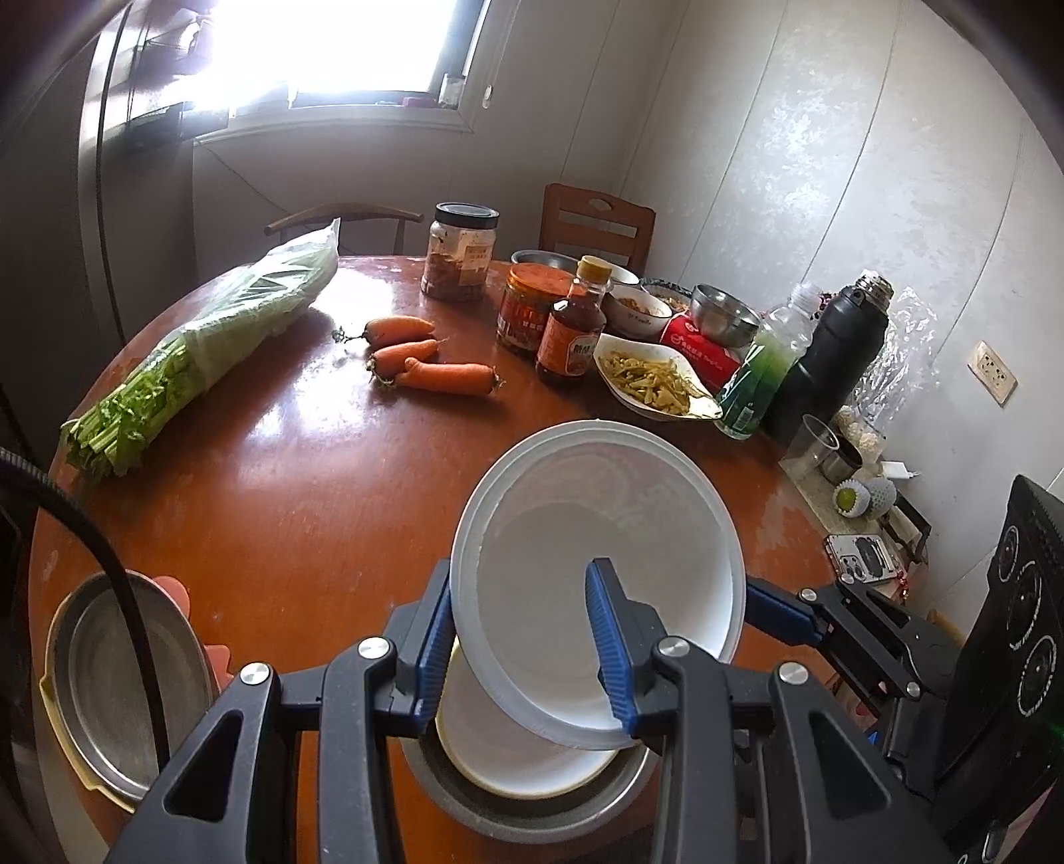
estimated width of the sauce bottle near (578,322): 5.8 cm
the metal bowl near (722,319) distance to camera: 50.1 cm
